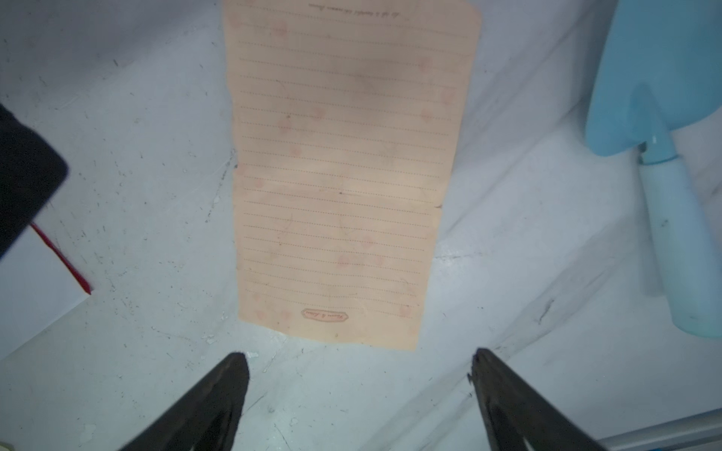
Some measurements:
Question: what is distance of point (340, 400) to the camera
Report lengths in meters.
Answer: Approx. 0.219 m

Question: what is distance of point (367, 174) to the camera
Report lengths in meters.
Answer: Approx. 0.166 m

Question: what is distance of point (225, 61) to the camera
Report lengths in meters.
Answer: Approx. 0.152 m

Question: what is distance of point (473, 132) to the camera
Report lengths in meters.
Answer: Approx. 0.156 m

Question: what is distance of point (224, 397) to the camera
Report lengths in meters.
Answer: Approx. 0.082 m

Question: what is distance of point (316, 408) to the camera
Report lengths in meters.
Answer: Approx. 0.223 m

